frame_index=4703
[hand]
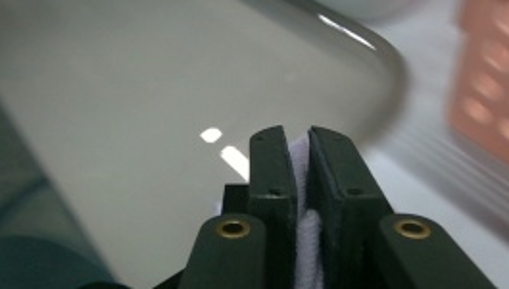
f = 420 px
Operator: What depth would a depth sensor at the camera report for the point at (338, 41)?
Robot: 22.0 centimetres.
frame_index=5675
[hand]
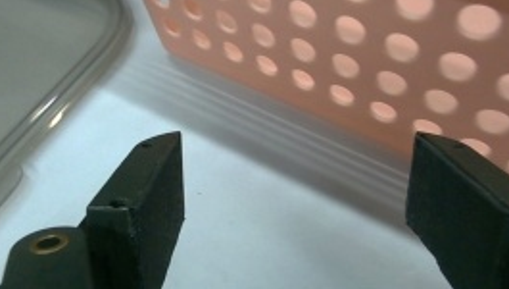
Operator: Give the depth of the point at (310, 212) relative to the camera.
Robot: 14.6 centimetres.
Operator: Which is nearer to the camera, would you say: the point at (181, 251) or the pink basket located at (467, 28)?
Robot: The pink basket located at (467, 28).
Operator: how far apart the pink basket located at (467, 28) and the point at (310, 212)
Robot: 7.8 centimetres.
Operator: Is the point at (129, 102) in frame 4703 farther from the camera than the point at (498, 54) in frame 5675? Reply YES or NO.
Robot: YES.
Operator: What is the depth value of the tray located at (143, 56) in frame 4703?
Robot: 24.2 centimetres.
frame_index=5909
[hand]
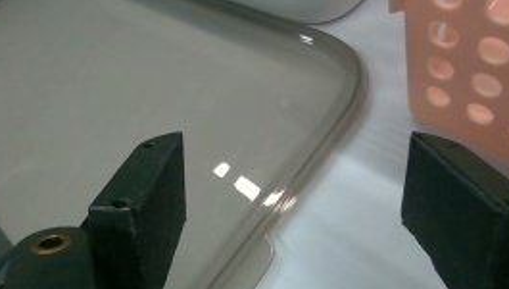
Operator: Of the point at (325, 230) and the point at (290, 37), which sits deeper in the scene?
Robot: The point at (290, 37).
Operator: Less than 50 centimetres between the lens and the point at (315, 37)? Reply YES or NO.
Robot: YES.
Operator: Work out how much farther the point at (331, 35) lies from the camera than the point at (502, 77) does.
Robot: 8.3 centimetres.
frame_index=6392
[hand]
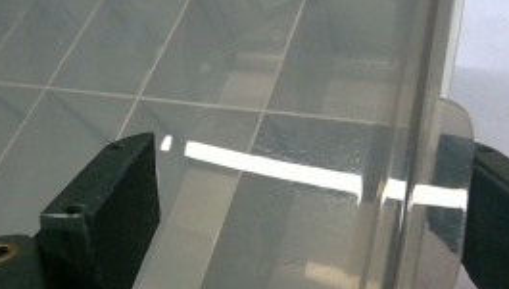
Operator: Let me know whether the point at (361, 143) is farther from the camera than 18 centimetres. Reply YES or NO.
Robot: NO.
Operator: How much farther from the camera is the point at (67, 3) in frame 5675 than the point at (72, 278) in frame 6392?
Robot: 14.4 centimetres.
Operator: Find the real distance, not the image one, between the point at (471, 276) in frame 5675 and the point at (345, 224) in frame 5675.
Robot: 6.7 centimetres.
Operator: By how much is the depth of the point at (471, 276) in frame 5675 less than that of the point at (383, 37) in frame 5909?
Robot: 12.3 centimetres.
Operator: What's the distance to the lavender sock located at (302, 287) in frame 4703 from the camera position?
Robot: 8.5 centimetres.
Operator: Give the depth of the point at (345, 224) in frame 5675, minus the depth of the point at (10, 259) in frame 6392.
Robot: 8.0 centimetres.
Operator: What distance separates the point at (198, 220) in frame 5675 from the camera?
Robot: 14.8 centimetres.
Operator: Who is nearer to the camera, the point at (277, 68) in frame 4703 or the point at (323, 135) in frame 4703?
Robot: The point at (323, 135) in frame 4703.
